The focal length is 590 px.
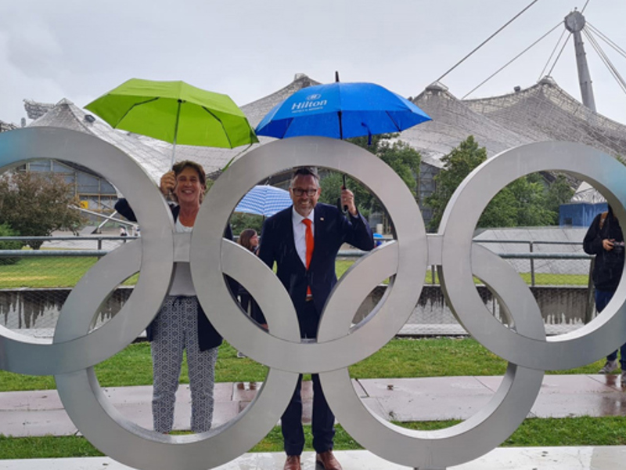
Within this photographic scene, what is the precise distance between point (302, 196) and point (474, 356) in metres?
4.53

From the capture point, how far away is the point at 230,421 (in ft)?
11.6

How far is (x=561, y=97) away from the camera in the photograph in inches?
2908

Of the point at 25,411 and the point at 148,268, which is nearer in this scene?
the point at 148,268

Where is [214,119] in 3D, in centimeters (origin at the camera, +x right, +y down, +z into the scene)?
(-68, -80, 409)

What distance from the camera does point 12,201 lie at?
2900cm

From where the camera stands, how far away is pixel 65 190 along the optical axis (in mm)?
31111

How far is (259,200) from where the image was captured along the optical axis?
28.5 ft

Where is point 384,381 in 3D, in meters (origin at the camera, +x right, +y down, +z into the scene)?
(0.75, 1.52, 6.11)

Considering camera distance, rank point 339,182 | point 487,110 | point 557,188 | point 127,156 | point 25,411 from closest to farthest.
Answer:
point 127,156 < point 25,411 < point 339,182 < point 557,188 < point 487,110

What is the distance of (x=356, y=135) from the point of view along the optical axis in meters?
3.98

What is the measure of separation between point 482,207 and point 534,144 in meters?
0.50

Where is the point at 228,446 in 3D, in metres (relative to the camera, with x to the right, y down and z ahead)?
(-0.50, 1.26, 3.51)

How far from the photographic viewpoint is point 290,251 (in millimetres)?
3698

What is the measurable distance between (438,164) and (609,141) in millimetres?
25023

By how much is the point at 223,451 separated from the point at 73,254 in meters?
4.82

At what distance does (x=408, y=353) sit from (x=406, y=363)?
54 centimetres

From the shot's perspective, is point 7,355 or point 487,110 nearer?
point 7,355

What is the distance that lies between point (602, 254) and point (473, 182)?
2.90m

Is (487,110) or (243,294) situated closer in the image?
(243,294)

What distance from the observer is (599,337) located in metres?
3.71

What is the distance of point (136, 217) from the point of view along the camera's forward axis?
3484mm

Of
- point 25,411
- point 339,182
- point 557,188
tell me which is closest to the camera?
point 25,411
